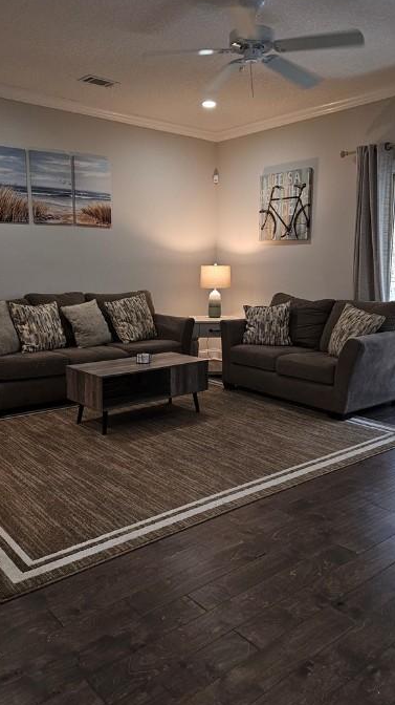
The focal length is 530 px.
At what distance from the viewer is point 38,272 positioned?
5198mm

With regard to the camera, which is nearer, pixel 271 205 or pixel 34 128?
pixel 34 128

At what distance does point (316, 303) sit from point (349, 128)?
1.71 meters

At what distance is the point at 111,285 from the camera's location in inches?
227

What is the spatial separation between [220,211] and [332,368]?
326 centimetres

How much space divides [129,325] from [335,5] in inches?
124

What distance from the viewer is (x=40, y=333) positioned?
4591 millimetres

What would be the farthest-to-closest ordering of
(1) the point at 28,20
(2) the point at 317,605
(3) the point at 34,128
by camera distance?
(3) the point at 34,128 → (1) the point at 28,20 → (2) the point at 317,605

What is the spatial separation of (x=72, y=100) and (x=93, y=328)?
2.22 m

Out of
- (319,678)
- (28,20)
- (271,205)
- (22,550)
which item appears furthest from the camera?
(271,205)

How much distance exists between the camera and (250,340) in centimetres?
508

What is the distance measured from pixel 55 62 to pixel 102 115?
1.38 m

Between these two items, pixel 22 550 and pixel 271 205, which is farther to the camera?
pixel 271 205

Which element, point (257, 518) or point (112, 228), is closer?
point (257, 518)

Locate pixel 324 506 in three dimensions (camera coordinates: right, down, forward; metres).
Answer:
(0.64, 0.78, 2.70)

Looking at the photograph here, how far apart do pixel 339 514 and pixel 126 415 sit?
2099 mm

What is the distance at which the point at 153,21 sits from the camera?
334 centimetres

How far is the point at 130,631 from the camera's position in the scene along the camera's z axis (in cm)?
180

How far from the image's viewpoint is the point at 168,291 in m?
6.32

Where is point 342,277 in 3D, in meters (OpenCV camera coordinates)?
(1.44, -0.75, 5.27)

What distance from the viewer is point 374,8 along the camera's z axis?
3.14 m

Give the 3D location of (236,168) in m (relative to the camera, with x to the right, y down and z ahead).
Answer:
(0.46, -2.20, 6.31)

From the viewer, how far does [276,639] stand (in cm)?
176
